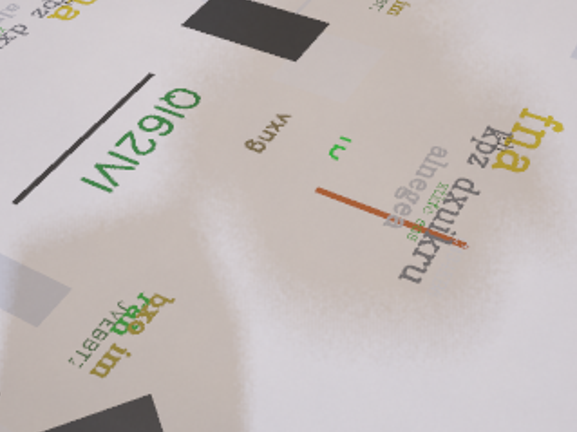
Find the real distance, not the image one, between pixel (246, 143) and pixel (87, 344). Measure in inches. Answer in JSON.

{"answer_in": 3.1}

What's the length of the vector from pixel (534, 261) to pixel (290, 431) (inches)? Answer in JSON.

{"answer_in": 3.0}

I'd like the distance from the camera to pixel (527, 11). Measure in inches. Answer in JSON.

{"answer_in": 11.1}

